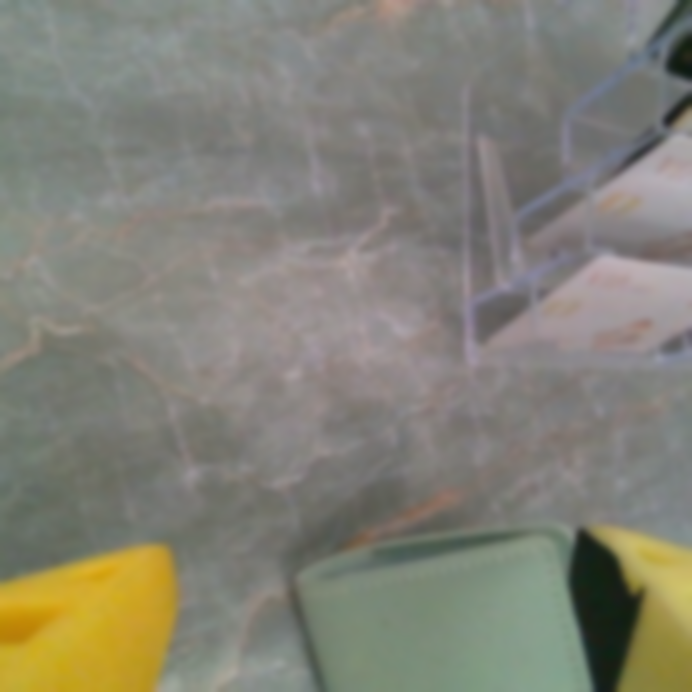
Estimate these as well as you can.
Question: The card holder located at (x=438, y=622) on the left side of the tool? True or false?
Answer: false

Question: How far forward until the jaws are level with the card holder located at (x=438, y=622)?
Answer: about 33 mm

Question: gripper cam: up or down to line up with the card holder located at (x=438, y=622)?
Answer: down

